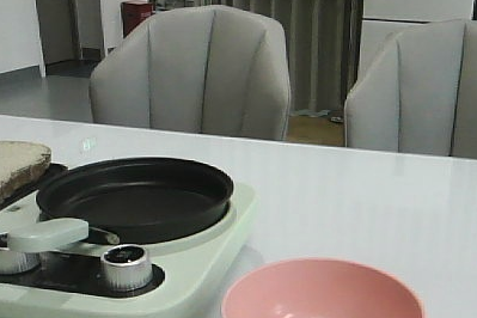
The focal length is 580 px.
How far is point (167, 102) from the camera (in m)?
1.408
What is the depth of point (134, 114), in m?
1.384
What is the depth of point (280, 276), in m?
0.431
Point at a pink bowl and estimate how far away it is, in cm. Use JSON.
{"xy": [305, 294], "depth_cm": 43.5}
